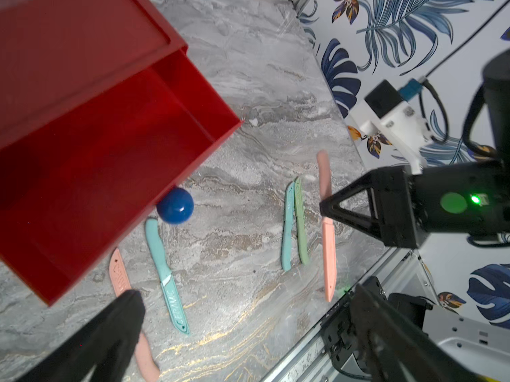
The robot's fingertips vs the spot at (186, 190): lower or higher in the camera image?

lower

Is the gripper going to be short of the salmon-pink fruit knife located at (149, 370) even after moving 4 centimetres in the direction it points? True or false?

true

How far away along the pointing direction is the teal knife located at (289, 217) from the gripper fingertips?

approx. 31.6 centimetres

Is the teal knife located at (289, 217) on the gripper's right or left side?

right

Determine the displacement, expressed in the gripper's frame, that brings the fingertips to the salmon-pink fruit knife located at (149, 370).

left by 13.4 centimetres, down by 26.9 centimetres and forward by 9.8 centimetres

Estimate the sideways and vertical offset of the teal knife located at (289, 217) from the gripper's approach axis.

right by 8.1 centimetres and down by 19.4 centimetres

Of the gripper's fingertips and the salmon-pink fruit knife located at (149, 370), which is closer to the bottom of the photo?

the salmon-pink fruit knife located at (149, 370)

